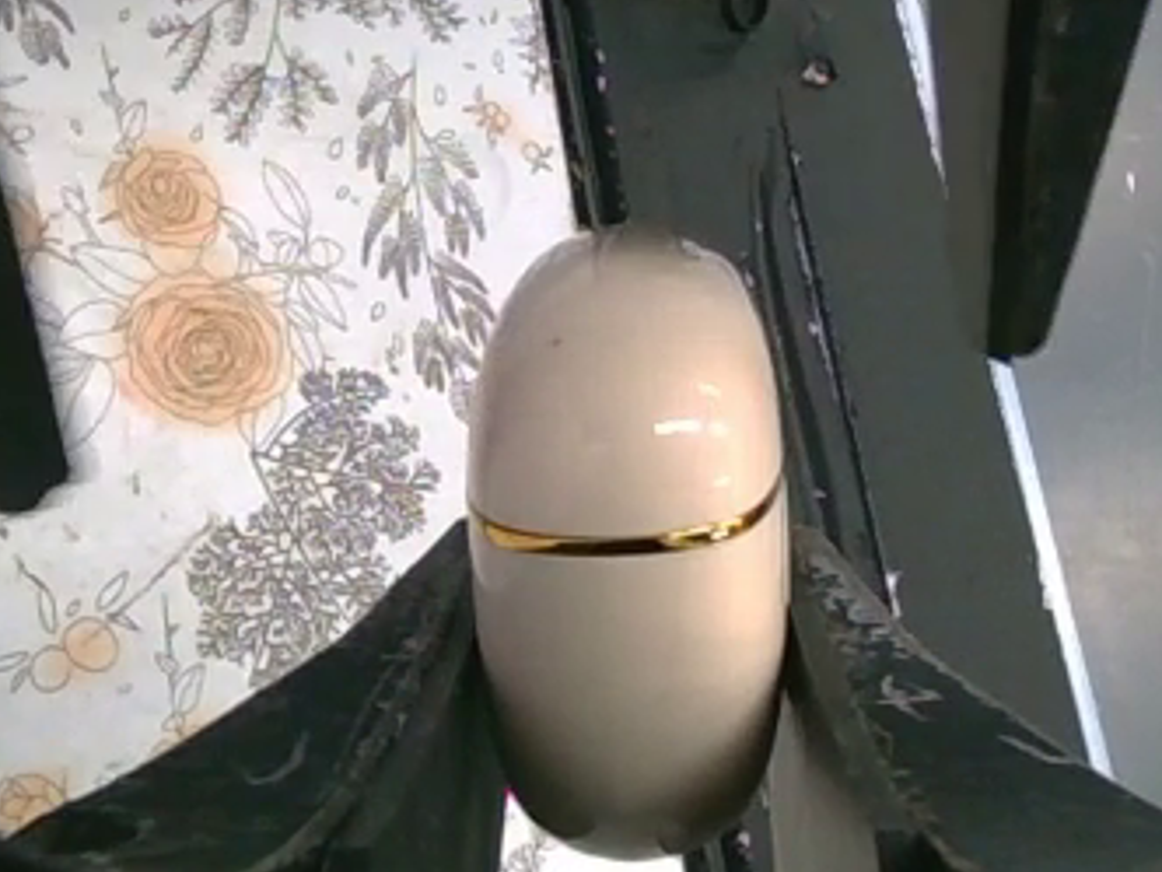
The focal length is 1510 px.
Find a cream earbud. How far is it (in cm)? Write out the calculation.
Position in the image: (624, 450)
Edge pixels: (628, 229), (628, 856)
Apparent span = 856 - 229 = 627 px
Real span: about 4.6 cm
Depth = focal length * real span / apparent span = 1510 * 4.6 / 627 = 11.1 cm
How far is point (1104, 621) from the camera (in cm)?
46.9
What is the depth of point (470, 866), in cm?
10.8
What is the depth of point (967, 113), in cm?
11.4
